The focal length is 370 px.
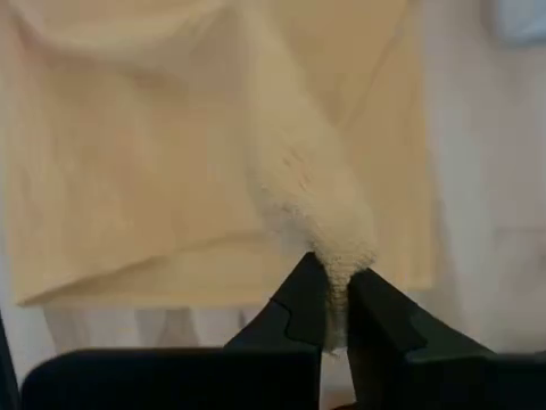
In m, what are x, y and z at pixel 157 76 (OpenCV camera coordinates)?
(-0.091, -0.101, 0.298)

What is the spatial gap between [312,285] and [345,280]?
0.012 m

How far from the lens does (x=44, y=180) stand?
298 millimetres

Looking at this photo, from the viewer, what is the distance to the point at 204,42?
0.298 metres

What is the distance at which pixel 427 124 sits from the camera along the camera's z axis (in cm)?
30.1

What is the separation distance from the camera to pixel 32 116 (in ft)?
0.976

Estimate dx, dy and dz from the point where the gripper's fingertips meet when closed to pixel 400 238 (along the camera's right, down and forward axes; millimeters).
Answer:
(90, 9, 196)

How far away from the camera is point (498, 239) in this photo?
303mm

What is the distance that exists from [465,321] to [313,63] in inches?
9.97

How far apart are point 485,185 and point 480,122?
5.3 cm

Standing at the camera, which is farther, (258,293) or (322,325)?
(258,293)

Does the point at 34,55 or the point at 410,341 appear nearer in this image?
the point at 410,341

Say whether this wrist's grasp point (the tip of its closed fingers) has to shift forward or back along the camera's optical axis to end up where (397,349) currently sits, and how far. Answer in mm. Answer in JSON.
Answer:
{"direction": "back", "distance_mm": 49}

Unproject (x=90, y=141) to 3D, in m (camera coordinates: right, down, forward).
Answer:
(-0.142, -0.049, 0.298)

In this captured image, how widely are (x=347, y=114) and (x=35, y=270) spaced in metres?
0.276

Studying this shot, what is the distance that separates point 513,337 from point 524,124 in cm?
18.5

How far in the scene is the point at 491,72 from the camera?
0.300 m

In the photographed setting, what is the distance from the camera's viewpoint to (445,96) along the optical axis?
0.300m

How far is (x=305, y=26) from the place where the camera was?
0.982 ft

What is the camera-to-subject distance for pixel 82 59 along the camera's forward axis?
29.7cm

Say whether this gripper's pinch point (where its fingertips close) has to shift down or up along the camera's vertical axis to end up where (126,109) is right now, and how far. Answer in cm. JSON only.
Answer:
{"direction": "up", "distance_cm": 9.4}

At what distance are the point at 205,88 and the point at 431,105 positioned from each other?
187mm

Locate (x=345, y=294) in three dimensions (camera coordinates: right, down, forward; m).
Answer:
(0.018, 0.022, 0.090)

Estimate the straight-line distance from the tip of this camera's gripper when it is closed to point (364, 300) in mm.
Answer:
32

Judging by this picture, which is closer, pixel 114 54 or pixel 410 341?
pixel 410 341
